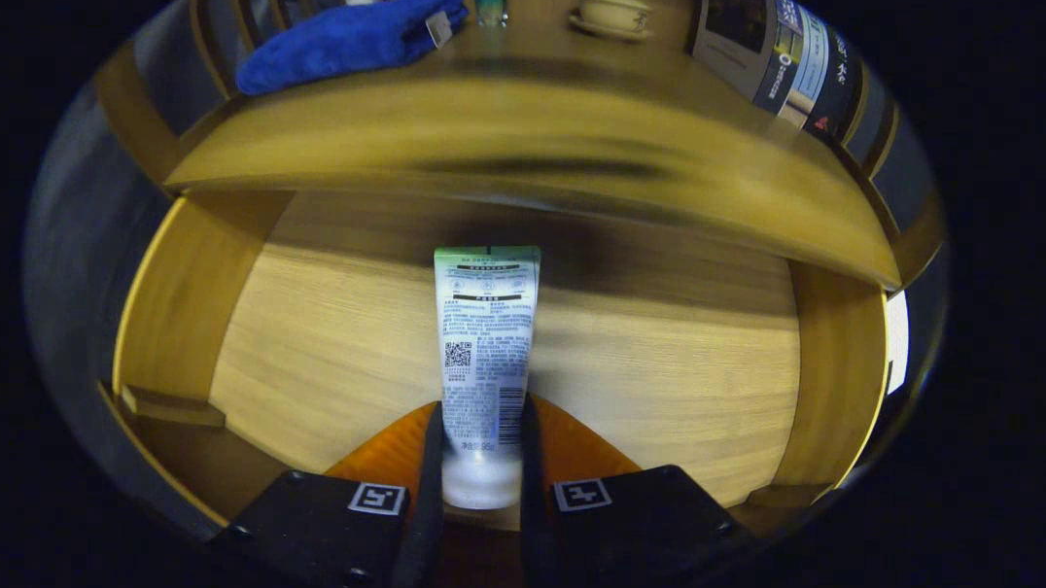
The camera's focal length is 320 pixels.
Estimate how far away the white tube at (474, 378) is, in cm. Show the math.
Physical size ~ 3.4 cm
Opposite edges: (441, 378), (527, 378)
Size in the image = 527 - 441 = 86 px
Depth = focal length * physical size / size in the image = 320 * 3.4 / 86 = 12.7 cm
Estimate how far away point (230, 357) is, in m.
0.224
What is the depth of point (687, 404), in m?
0.184
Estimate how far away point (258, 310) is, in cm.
24.3
